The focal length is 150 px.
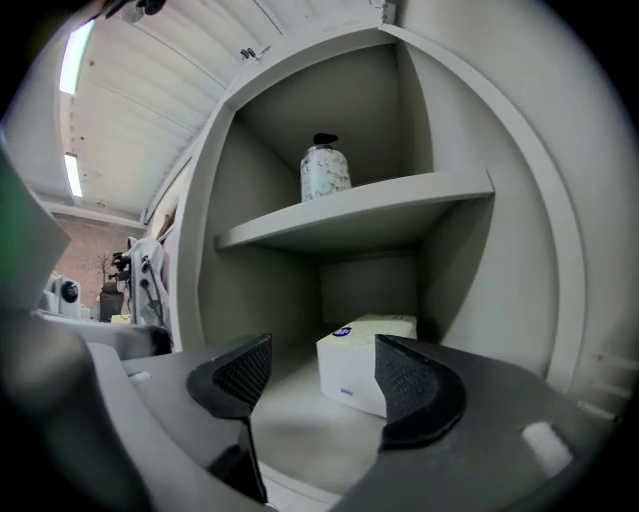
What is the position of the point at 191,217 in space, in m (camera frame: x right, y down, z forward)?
(-0.131, -0.043, 0.123)

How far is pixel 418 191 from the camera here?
0.100 m

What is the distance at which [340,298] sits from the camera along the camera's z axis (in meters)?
0.447

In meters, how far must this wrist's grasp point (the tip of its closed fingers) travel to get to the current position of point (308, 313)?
0.285

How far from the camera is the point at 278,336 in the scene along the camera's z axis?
10.39 inches

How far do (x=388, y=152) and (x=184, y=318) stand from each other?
445 millimetres

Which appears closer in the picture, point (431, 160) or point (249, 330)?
point (431, 160)

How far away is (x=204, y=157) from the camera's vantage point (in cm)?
13.0

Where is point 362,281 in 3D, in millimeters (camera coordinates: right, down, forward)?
(124, 63, 426)

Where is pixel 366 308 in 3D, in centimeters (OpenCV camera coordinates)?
(13.6, 14.1, 41.6)

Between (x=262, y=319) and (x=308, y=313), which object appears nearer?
(x=262, y=319)

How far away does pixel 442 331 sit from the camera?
0.601ft

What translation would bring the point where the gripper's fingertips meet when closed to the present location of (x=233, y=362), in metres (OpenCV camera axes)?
(-0.031, -0.008, -0.054)

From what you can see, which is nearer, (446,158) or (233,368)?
(233,368)

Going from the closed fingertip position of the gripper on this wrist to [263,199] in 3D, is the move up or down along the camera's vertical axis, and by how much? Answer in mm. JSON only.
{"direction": "up", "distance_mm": 162}

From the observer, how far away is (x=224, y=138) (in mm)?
147

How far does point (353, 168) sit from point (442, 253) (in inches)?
11.17

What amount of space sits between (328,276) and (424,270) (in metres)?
0.268

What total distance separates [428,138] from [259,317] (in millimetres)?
360

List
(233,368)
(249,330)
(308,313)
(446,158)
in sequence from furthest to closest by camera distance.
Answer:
(308,313) → (249,330) → (446,158) → (233,368)

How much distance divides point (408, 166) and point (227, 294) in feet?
1.338

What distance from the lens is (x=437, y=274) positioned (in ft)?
0.689

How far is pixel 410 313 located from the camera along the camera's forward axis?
14.45 inches

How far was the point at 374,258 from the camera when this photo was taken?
0.417 m

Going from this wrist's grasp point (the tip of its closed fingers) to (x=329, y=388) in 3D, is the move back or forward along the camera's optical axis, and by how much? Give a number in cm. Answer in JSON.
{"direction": "forward", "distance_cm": 4.1}

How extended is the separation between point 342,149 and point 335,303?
0.405 m

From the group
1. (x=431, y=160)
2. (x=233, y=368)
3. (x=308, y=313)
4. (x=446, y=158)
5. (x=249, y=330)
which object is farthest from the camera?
(x=308, y=313)
